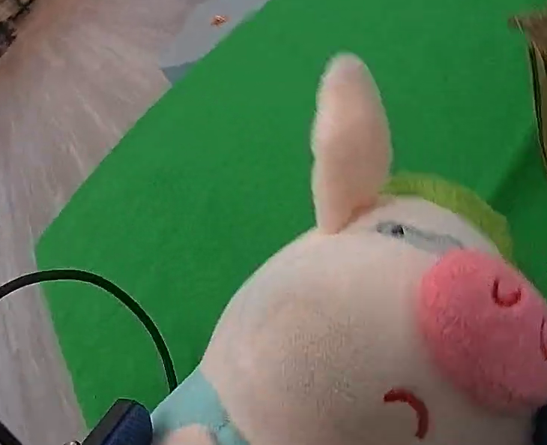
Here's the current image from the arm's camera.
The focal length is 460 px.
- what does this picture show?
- it shows a close-up of a soft toy pig on a green surface, with a black cable beside it.
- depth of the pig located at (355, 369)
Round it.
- About 8 centimetres.
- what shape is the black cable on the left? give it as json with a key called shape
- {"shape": "curved arc"}
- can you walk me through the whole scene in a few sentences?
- a plush pig with a pale body and a pink snout is lying on a bright green surface. a black cable curves in from the left, and a greyish wood-look floor shows past the green edge. part of something brown pokes in at the top right.
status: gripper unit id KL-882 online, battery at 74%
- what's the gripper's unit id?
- the gripper's unit id is KL-882.
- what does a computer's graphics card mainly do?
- it mainly renders the images that get shown on the screen.
